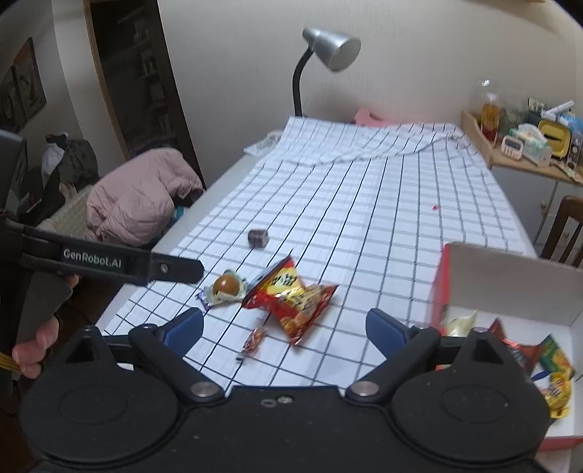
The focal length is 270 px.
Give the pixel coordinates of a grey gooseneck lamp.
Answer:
(328,51)

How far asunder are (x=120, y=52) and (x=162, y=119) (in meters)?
1.124

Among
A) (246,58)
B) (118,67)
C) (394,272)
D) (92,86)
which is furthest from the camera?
(118,67)

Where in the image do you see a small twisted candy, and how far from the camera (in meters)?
[253, 340], 0.336 meters

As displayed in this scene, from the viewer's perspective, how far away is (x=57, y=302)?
0.141m

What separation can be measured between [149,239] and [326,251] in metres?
0.815

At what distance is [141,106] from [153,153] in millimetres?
2511

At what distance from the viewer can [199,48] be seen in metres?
0.920

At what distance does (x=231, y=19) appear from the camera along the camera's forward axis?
0.802m

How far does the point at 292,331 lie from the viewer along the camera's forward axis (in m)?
0.324

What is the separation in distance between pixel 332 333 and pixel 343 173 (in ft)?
1.494

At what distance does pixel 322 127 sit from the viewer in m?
0.871

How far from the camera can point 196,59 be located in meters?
0.961

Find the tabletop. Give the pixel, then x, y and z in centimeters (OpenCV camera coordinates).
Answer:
(233, 171), at (-15.8, -23.1, 78.0)

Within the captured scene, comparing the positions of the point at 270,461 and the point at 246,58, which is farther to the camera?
the point at 246,58

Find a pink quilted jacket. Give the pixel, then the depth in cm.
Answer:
(139,197), 94.8 cm

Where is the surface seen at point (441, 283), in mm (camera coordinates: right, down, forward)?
(168, 38, 259)

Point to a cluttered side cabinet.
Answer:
(525, 146)

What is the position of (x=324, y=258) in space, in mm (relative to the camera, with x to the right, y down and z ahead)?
(62, 16, 450)

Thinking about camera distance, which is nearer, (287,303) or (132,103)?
(287,303)

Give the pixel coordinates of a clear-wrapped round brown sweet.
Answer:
(226, 286)

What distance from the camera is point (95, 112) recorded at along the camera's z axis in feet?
4.902

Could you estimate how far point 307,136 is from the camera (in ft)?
2.831
